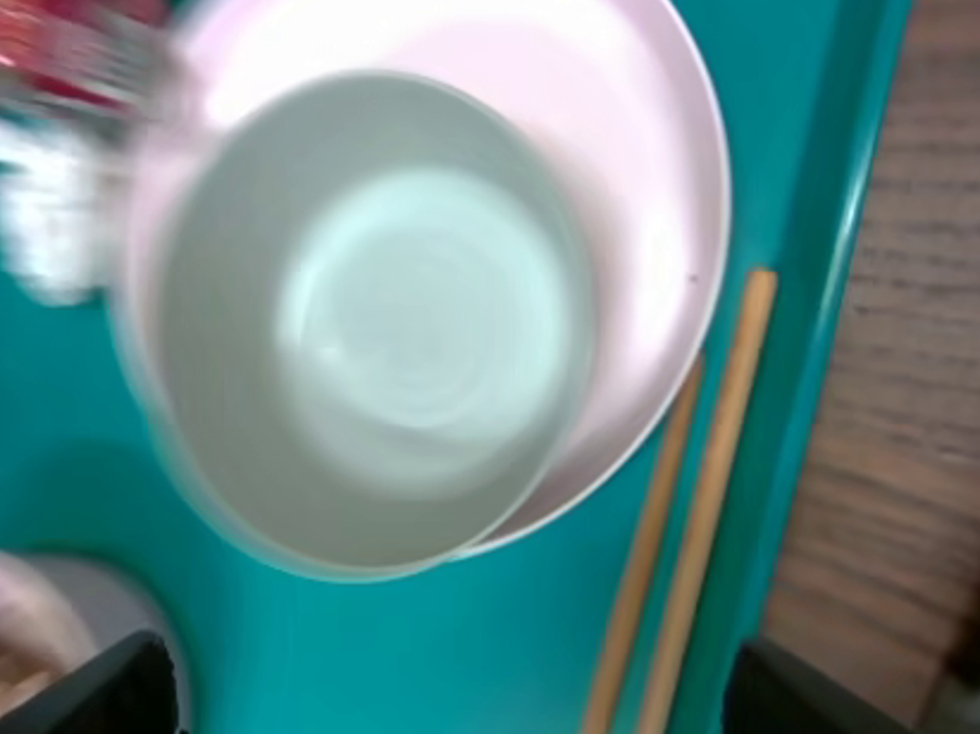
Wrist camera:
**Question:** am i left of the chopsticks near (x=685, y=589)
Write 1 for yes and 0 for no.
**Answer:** 1

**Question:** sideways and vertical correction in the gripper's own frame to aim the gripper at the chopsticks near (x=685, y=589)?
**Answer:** right by 6.2 centimeters, down by 6.0 centimeters

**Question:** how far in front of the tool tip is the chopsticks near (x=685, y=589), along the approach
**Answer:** 9.1 centimeters

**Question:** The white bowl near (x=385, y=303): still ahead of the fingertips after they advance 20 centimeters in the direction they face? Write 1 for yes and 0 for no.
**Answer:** 0

